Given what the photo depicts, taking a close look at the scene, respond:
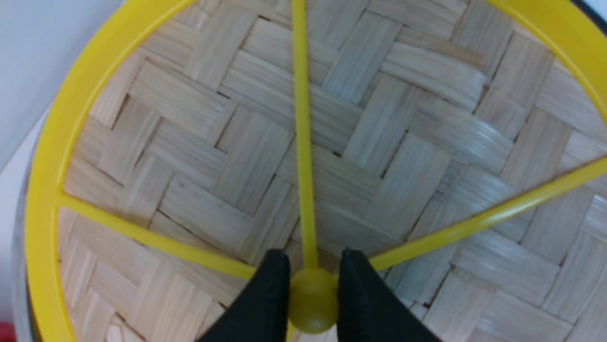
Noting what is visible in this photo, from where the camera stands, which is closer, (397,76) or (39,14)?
(397,76)

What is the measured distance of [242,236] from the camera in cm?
12.3

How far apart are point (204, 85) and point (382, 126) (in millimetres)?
55

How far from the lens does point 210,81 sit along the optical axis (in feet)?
0.423

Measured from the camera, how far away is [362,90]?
0.121 m

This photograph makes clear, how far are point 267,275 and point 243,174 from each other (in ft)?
0.114

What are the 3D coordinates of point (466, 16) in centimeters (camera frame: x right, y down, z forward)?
(4.7, -4.6, 12.5)

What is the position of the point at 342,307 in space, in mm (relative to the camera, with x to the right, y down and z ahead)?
(9, 32, 106)

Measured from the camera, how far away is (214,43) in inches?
5.16

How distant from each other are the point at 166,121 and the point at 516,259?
0.108 meters

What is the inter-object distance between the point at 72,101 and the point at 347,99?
0.290 ft

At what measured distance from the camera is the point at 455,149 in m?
0.119

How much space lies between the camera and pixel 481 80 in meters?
0.121

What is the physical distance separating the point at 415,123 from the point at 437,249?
3.5 centimetres

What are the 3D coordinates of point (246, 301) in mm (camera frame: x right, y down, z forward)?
(-12, 26, 88)

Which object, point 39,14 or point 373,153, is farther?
point 39,14

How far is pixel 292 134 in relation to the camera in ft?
0.407

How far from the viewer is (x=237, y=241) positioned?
12.3 centimetres

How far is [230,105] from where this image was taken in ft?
0.416
